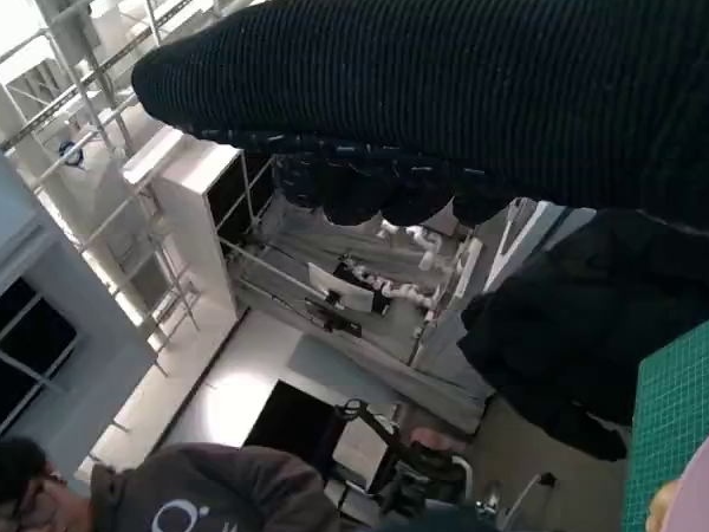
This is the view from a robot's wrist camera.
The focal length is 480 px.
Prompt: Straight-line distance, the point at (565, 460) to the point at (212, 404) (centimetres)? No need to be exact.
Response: About 336 centimetres.

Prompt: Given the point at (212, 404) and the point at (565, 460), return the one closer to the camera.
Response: The nearer one is the point at (565, 460).

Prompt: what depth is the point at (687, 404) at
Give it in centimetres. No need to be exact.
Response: 47 centimetres or so.

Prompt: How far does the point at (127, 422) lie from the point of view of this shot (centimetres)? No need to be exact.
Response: I'd say 459 centimetres.

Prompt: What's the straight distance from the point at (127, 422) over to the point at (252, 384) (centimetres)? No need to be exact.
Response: About 124 centimetres.

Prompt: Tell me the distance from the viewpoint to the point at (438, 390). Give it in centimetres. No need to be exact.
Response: About 482 centimetres.

